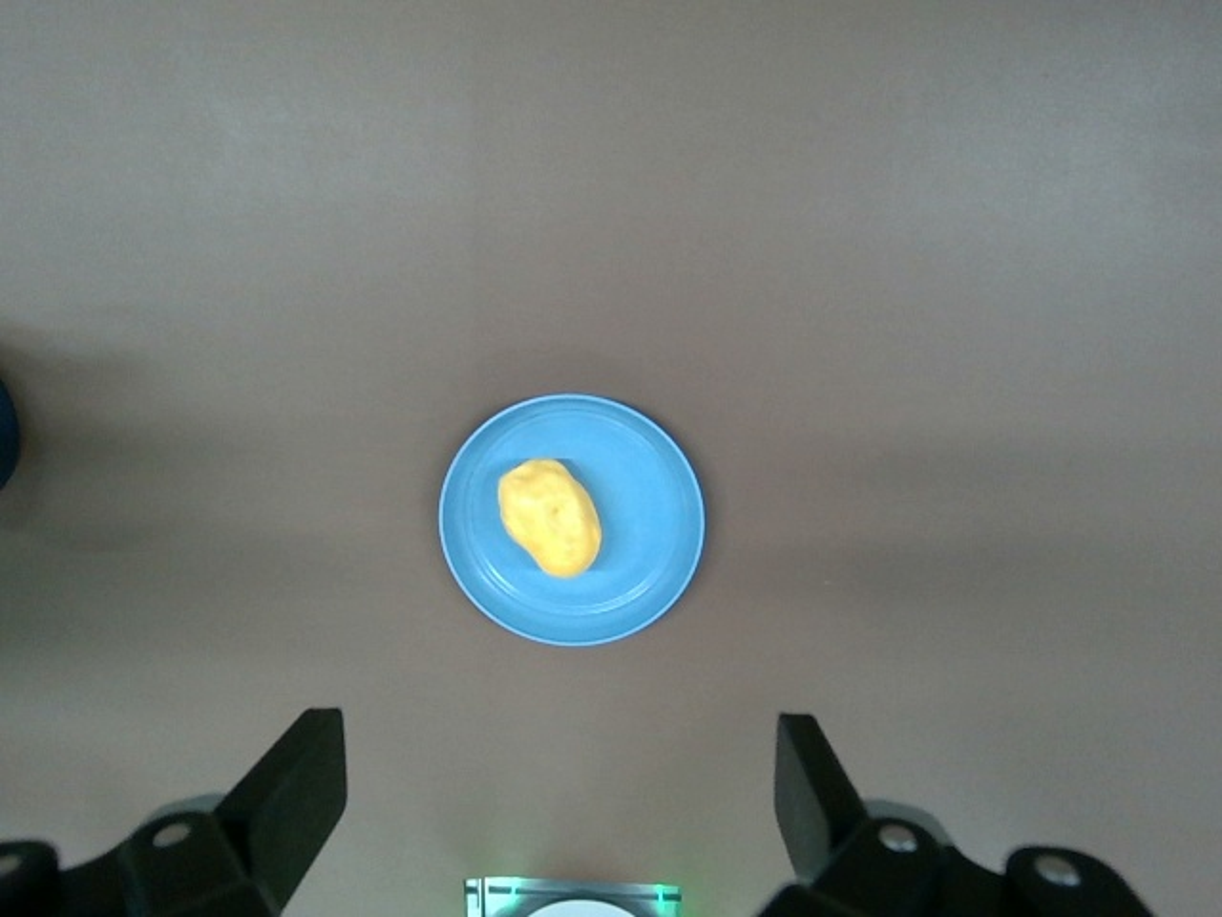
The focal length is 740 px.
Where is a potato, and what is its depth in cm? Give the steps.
Position in the image: (550, 518)
Opposite edges: (509, 470), (594, 561)
Span in the image = √((594 − 509)² + (561 − 470)²) = 125 px
Real span ≈ 8.8 cm
Distance from the camera = focal length × real span ÷ span in the image = 740 × 8.8 ÷ 125 = 52.1 cm
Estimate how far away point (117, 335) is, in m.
0.548
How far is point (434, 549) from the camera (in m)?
0.584
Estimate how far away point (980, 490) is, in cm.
56.1
